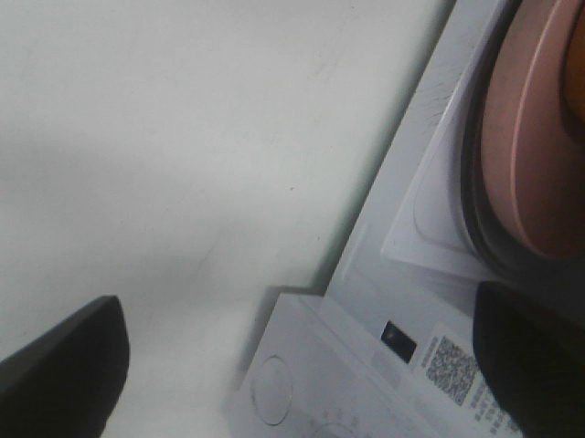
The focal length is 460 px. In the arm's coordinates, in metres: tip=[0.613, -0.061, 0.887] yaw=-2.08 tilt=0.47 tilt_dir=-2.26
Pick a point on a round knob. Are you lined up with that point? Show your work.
Round knob: pixel (271, 391)
Going straight down, the gripper lands at: (167, 161)
Gap right in the picture ≈ 0.030 m
Gap up in the picture ≈ -0.118 m
Picture right, in the arm's axes = (cos(yaw), sin(yaw)) = (cos(-2.08), sin(-2.08)) = (-0.487, -0.873)
Picture up, in the arm's axes = (-sin(yaw), cos(yaw)) = (0.873, -0.487)
Move = gap right × picture right + gap up × picture up = 0.030 × (-0.487, -0.873) + (-0.118) × (0.873, -0.487) = (-0.118, 0.031) m
Target = tip + move = (0.613, -0.061) + (-0.118, 0.031) = (0.495, -0.030) m
Distance to move = √((-0.118)² + 0.031²) = 0.122 m
Lined up (within 0.02 m)? 0.122 ≥ 0.02, so no
